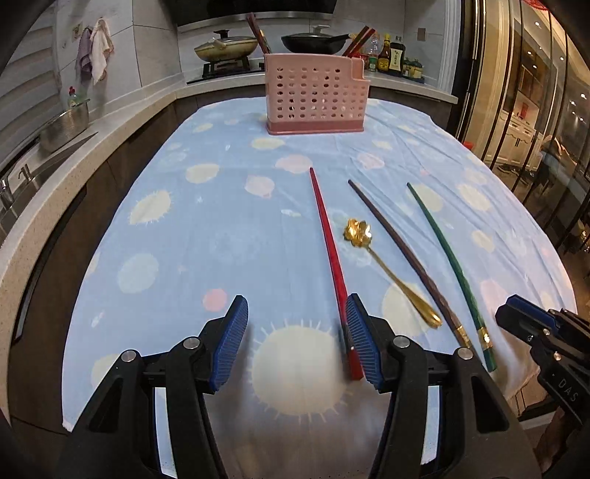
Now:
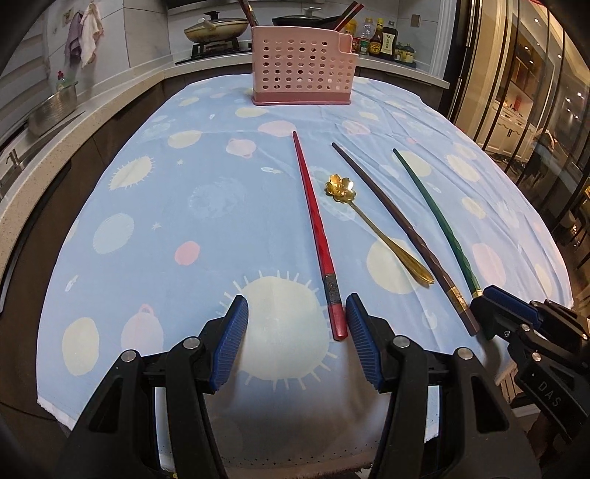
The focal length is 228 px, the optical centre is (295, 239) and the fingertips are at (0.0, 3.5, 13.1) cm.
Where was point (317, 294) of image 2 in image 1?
[337, 340]
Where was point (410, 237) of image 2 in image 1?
[422, 279]
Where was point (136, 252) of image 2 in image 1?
[163, 295]
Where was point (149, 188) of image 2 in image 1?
[170, 226]
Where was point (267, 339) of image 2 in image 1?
[293, 380]
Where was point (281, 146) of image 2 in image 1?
[299, 185]
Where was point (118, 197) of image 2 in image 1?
[139, 234]
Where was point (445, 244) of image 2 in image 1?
[454, 284]
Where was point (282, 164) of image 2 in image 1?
[301, 205]
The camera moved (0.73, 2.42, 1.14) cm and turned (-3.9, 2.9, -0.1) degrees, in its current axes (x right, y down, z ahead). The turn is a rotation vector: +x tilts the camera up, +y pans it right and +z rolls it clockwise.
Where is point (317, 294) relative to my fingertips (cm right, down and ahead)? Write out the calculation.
In image 1: (337, 340)
Lens distortion: too large to triangulate
Depth by eye ≈ 13.2 cm
Right of the camera = (x - centre x) · depth / focal length = (317 - 295) · 13.2 / 228 = 1.3 cm
Down from the camera = (y - centre y) · depth / focal length = (294 - 239) · 13.2 / 228 = 3.2 cm
Offset = (right, down, depth) - fingertips = (1.3, 3.2, 13.2) - (0.0, 3.5, 13.1) = (1.3, -0.3, 0.1) cm
If I closed now, would that point be between the fingertips? yes
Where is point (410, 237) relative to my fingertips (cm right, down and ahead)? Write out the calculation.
In image 1: (422, 279)
Lens distortion: too large to triangulate
Depth by eye ≈ 16.4 cm
Right of the camera ≈ 9.2 cm
Down from the camera ≈ -0.2 cm
Offset = (right, down, depth) - fingertips = (9.2, -0.2, 16.4) - (0.0, 3.5, 13.1) = (9.2, -3.7, 3.3) cm
If I closed now, would that point be between the fingertips? no
